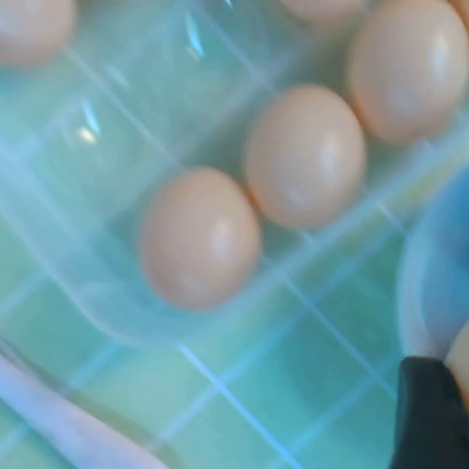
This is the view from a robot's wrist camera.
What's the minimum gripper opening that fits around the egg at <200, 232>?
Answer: 0.044m.
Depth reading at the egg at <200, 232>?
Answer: 0.223m.
